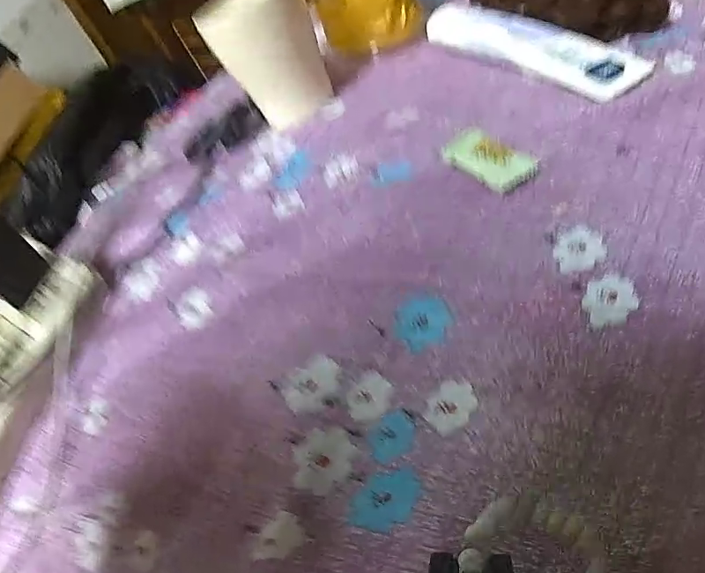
### Which has the lower depth value, the green card or point (365, 378)? If something is missing from the image, reply "missing".
Point (365, 378)

### Looking at this photo, what's the depth of point (556, 389)?
Around 7.1 inches

### distance from camera to point (184, 410)?
Around 9.7 inches

### Point to the white paper cup, then give the depth in inches. If something is missing from the image, reply "missing".
(267, 46), 12.9 inches

